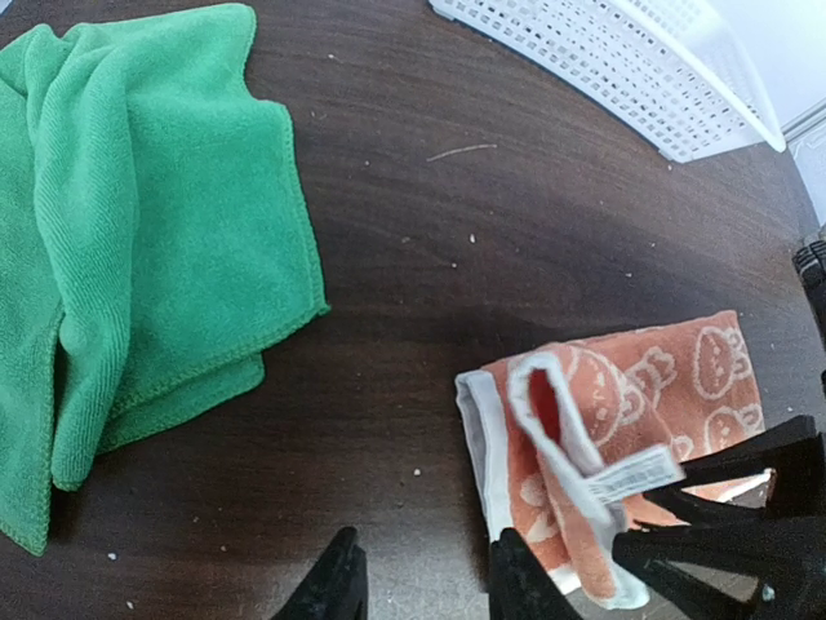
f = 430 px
Q: Is the green towel at pixel column 141, row 234 still farther away than 0.2m along the line the tool tip is pointing? (Y/N)
A: N
Q: Is the orange towel at pixel column 607, row 413 within 0.04m of the gripper's line of approach? (Y/N)
A: N
Q: sideways + vertical offset from gripper axis to the green towel at pixel column 141, row 234
Measure in m. Number only. Positive means left and down.
A: [+0.130, -0.055]
